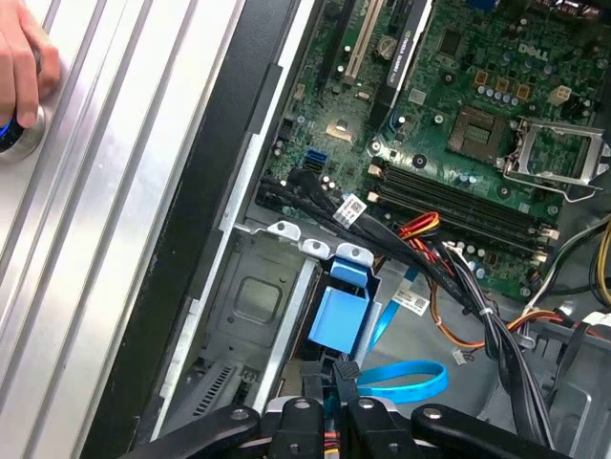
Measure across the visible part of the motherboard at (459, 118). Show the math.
Actual size ≈ 25.1 cm
Opposite edges: (303, 61), (603, 171)
Size in pixels = √((603 − 303)² + (171 − 61)²) = 320 px
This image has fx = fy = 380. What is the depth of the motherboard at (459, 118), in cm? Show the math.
Distance = focal length × actual size ÷ size in pixels = 380 × 25.1 ÷ 320 = 29.8 cm
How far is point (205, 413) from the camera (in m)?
0.222
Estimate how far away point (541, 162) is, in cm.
31.3
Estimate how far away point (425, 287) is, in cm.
31.4
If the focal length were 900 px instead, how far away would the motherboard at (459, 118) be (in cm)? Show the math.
Distance = focal length × actual size ÷ size in pixels = 900 × 25.1 ÷ 320 = 70.6 cm
